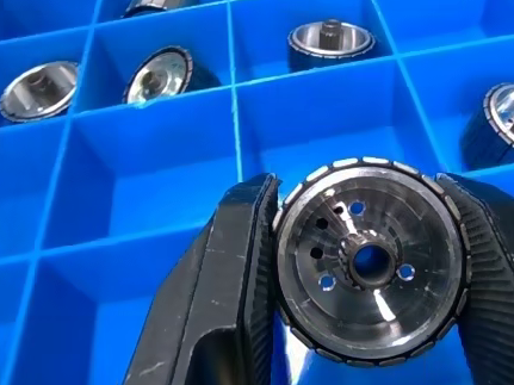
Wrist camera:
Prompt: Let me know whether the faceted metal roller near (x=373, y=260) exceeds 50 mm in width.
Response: no

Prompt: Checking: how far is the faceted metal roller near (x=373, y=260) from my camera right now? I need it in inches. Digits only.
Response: 3

